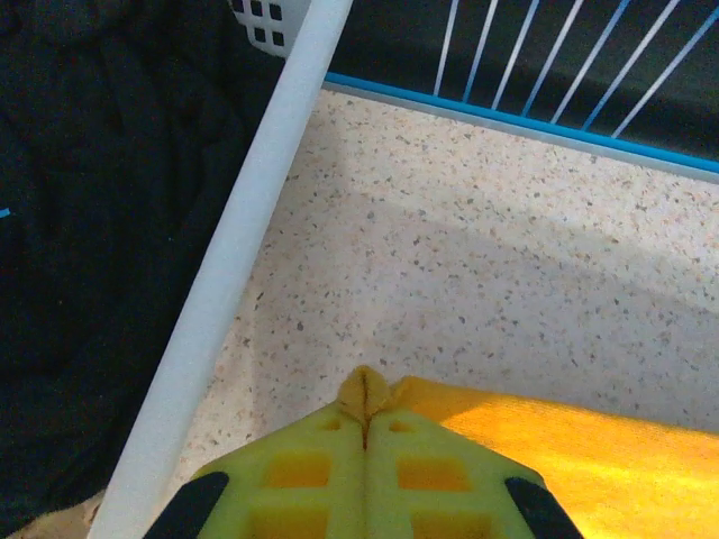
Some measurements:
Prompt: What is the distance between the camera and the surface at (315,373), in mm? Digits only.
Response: 211

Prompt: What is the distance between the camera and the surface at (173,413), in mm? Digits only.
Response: 106

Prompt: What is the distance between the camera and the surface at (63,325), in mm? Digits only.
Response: 141

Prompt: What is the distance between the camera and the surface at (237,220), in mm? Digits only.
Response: 120

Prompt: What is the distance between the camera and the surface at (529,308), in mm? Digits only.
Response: 219

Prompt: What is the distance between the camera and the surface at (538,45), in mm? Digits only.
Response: 221

